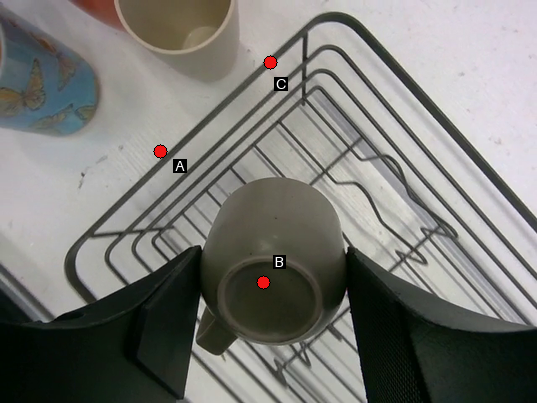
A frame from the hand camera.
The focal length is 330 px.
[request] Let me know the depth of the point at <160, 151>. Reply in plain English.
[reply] Its depth is about 31.6 centimeters.
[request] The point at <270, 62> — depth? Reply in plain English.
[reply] 20.1 centimeters from the camera.
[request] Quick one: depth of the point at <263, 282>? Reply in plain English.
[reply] The point at <263, 282> sits about 11.2 centimeters away.
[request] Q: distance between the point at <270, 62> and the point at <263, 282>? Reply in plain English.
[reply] The distance is about 14.4 centimeters.
